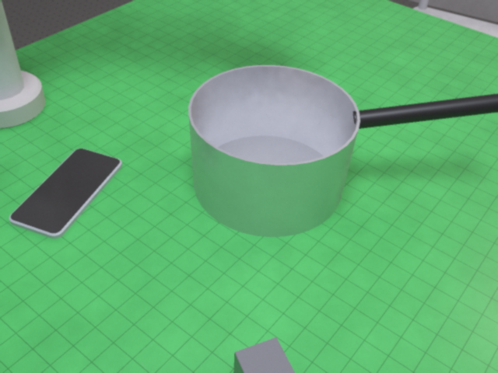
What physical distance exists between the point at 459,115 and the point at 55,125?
1.786 feet

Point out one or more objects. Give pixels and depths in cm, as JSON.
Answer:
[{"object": "pot", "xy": [286, 133], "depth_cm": 77.9}]

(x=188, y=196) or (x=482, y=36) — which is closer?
(x=188, y=196)

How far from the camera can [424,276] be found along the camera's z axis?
0.617 metres

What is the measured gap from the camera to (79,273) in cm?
60.0

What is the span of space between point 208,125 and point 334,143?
16.7 cm

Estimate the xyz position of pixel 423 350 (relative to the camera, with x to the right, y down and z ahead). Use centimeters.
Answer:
(17.4, 16.3, 54.8)

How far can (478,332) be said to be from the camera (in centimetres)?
56.6

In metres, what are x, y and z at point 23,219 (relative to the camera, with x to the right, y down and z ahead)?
(-0.264, 0.039, 0.644)

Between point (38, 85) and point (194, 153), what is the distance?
0.314 meters

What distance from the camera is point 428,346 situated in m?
0.551

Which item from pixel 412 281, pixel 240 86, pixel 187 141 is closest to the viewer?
pixel 412 281

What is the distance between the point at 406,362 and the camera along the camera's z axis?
53.7cm

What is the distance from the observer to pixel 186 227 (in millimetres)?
656

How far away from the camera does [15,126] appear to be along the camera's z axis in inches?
30.87

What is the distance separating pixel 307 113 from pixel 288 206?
0.180 metres

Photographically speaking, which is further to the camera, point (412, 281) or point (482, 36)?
point (482, 36)

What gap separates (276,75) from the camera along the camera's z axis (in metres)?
0.722
